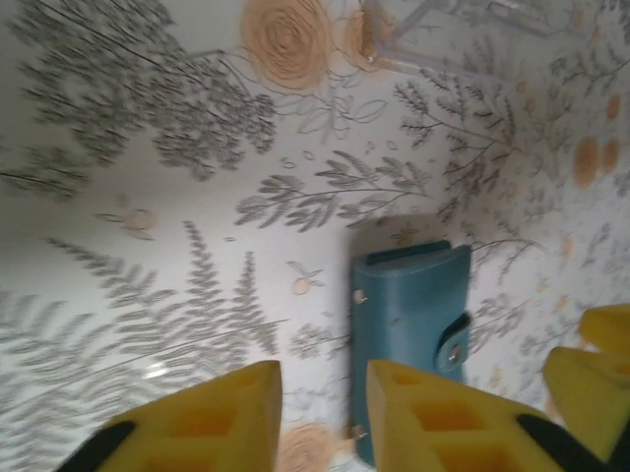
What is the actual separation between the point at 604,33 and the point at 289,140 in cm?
27.3

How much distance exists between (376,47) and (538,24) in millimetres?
134

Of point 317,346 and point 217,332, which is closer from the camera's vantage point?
point 217,332

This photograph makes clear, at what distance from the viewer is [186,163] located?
0.458 feet

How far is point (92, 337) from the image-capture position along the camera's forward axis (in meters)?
0.13

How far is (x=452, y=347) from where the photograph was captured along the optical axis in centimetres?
19.8

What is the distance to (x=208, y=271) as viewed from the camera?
0.493 feet

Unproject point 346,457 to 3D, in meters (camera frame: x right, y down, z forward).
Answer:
(0.015, 0.120, 0.207)

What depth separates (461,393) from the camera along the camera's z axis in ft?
0.23

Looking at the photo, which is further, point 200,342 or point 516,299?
point 516,299

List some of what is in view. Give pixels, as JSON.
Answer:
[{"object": "transparent tray", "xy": [443, 24]}]

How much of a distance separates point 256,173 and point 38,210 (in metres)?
0.07

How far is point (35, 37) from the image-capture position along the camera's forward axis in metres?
0.11

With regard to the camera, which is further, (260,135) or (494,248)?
(494,248)

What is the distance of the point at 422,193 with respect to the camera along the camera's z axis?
205 millimetres

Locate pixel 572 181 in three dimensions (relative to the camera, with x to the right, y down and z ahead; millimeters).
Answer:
(192, -42, 287)

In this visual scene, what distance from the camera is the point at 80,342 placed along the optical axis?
5.13 inches

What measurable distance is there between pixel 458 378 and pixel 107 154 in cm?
20.1
